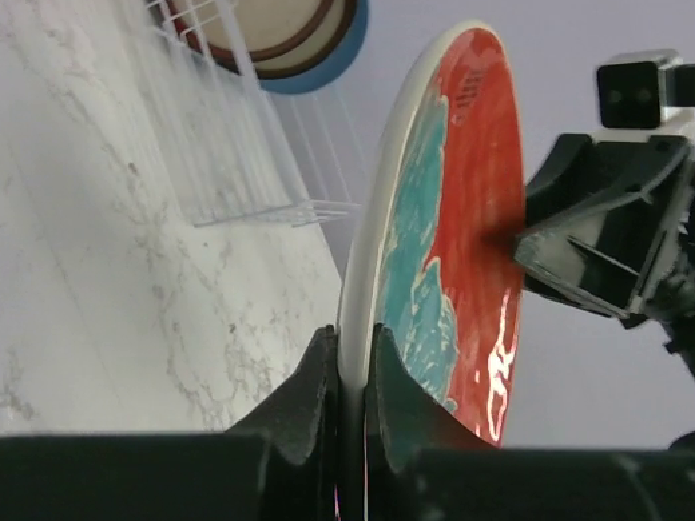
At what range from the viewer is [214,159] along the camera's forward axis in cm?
57.1

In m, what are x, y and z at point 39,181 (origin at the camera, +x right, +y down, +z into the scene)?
(-0.197, -0.051, 0.338)

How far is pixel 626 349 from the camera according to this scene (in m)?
0.774

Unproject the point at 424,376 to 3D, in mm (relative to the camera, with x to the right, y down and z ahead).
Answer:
(30, 45, 204)

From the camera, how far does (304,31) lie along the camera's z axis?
1.808ft

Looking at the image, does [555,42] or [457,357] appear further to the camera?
[555,42]

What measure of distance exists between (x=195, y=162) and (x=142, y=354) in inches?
9.15

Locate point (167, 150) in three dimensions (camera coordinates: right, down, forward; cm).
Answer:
(-16.7, -10.2, 49.1)

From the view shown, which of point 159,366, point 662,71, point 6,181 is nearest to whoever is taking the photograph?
point 662,71

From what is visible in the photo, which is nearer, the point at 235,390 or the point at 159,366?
the point at 159,366

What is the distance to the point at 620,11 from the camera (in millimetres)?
737

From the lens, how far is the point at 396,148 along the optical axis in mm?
120

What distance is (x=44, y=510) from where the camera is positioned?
3.2 cm

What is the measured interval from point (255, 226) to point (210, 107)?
0.482 feet

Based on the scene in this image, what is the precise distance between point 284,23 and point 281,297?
0.295 metres

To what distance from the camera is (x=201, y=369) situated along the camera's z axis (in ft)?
1.387

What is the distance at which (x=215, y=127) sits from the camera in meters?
0.603

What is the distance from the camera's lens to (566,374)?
0.803 m

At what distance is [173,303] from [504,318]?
10.44 inches

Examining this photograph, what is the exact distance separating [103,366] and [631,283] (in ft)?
1.027

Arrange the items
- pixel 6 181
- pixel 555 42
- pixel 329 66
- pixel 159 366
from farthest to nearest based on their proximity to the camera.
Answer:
pixel 555 42 > pixel 329 66 > pixel 159 366 > pixel 6 181

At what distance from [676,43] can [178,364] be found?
30.31 inches

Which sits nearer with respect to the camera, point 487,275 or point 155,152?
point 487,275
